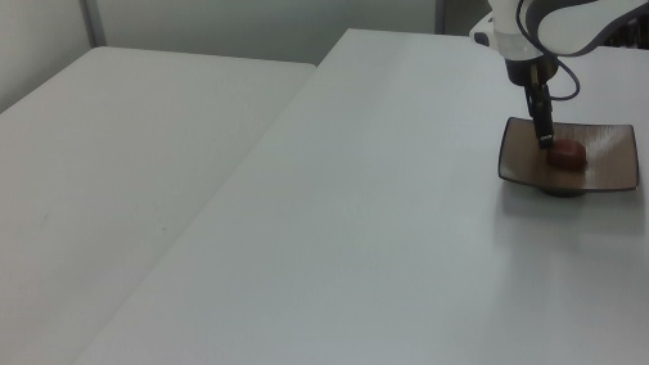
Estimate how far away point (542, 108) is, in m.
1.179
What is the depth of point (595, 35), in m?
0.983
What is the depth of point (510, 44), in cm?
113.7
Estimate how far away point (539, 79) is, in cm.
117.7
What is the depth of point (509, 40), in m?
1.133
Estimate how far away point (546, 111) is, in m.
1.180
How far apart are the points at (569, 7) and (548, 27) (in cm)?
3.6
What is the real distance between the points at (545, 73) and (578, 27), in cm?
19.9
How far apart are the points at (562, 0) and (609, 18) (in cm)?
6.1
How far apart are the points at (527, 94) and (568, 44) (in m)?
0.226
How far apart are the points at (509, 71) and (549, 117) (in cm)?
9.3
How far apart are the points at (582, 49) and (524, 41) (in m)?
0.133
